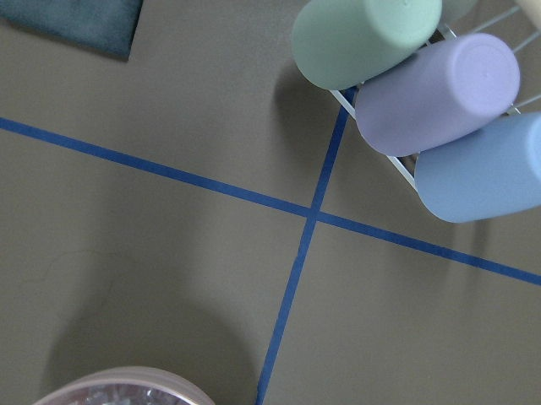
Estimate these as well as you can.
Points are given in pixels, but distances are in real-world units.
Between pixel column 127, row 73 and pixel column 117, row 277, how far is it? Approximately 19.4 centimeters
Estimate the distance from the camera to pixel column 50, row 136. Approximately 36.5 centimeters
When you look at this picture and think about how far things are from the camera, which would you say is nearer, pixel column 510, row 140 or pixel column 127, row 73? Pixel column 510, row 140
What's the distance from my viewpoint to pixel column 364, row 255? Approximately 39.1 centimeters
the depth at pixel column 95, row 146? Approximately 36.8 centimeters
